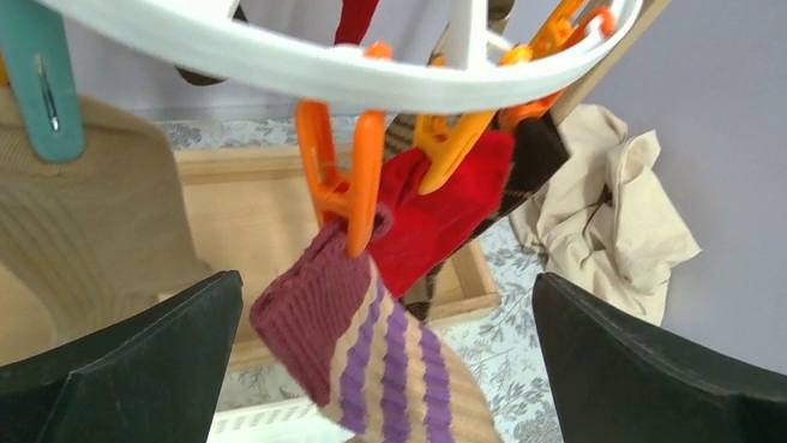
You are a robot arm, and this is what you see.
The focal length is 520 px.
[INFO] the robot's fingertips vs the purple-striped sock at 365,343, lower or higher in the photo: higher
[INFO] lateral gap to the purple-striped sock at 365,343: left 0.01 m
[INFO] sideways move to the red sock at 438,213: right 0.02 m
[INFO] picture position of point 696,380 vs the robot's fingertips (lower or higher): lower
